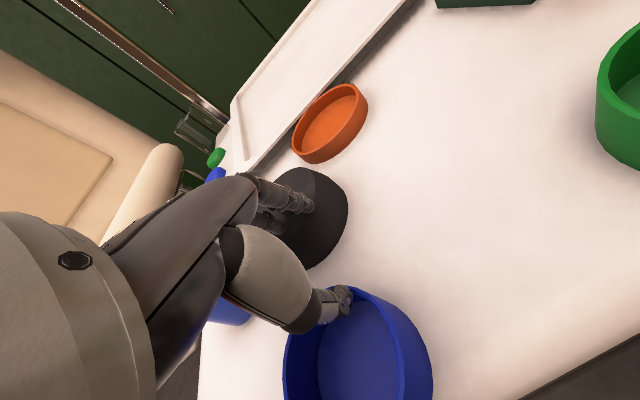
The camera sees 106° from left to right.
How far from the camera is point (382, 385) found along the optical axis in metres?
0.130

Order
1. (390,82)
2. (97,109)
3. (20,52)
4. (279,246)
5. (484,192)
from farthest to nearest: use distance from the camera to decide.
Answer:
(20,52), (97,109), (390,82), (484,192), (279,246)

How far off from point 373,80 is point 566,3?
0.162 meters

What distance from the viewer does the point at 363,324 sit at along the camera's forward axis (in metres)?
0.152

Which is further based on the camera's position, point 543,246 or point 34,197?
point 34,197

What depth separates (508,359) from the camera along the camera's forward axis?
0.355 ft

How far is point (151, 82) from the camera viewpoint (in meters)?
1.960

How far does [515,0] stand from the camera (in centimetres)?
19.5

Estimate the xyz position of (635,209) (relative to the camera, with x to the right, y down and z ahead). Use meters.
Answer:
(0.133, 0.004, 0.103)

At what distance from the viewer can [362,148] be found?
0.797 ft

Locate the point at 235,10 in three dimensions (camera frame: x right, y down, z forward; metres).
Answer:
(-0.647, -1.451, 1.862)

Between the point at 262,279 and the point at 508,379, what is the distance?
0.398ft

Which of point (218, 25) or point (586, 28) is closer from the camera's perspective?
point (586, 28)

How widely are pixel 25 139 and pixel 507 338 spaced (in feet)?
4.284

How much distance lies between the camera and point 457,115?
0.610 feet

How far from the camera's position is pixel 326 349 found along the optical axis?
161mm

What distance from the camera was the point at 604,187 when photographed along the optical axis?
0.112 meters

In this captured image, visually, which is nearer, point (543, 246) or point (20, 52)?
point (543, 246)

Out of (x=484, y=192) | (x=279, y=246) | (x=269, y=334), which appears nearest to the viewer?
(x=279, y=246)

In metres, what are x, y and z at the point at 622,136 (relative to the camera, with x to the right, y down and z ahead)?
(0.127, -0.027, 0.102)

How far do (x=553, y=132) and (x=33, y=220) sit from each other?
0.208 metres

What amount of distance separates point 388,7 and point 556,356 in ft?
1.190

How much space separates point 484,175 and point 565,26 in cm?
11.9
